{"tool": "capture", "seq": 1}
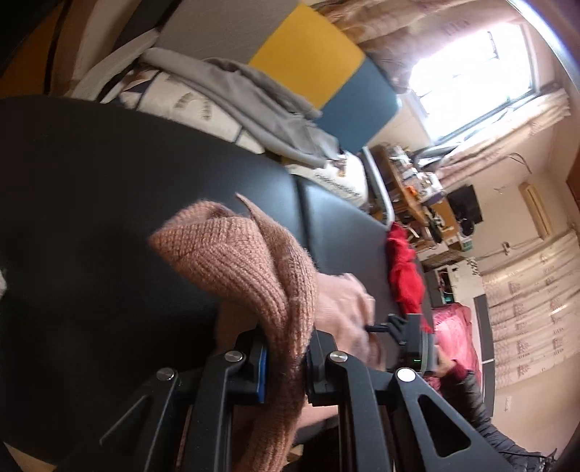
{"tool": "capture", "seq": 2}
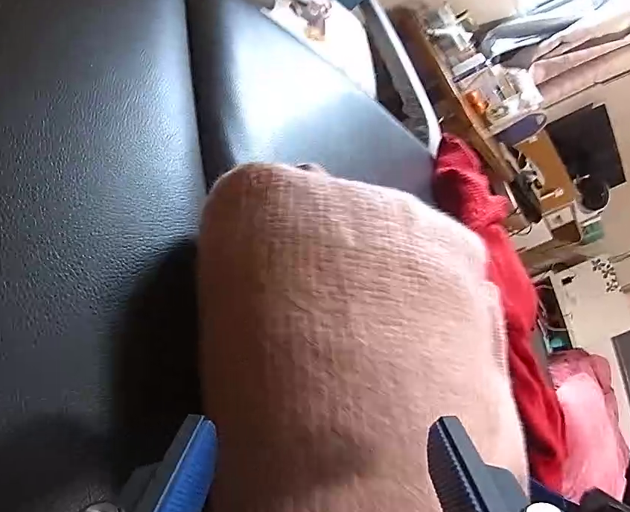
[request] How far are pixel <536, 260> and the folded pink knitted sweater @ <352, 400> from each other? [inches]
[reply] Roughly 129.2in in a straight line.
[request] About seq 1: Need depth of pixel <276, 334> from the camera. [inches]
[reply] Roughly 3.5in from the viewpoint.
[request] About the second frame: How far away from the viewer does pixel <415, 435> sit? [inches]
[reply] The depth is 5.9in.
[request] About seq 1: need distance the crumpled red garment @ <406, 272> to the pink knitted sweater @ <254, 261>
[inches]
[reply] 28.7in
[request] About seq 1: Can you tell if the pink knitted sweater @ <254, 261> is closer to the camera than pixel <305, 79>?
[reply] Yep.
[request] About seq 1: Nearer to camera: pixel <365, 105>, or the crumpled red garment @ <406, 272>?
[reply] The crumpled red garment @ <406, 272> is in front.
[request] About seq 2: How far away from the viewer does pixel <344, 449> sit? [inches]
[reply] 5.4in.
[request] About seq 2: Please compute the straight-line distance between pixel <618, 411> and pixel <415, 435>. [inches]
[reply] That's roughly 127.9in.
